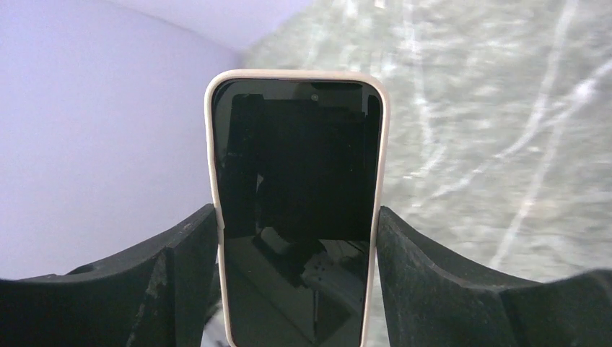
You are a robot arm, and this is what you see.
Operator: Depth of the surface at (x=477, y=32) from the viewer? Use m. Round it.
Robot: 0.32 m from the camera.
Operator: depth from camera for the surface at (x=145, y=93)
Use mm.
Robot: Looks like 758 mm.
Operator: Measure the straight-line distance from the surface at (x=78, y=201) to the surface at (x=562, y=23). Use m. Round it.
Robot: Looks like 0.86 m.
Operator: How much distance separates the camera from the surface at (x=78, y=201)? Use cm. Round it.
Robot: The depth is 68 cm.
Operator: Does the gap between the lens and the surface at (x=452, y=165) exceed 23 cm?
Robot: yes
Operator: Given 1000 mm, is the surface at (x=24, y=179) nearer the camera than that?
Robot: yes
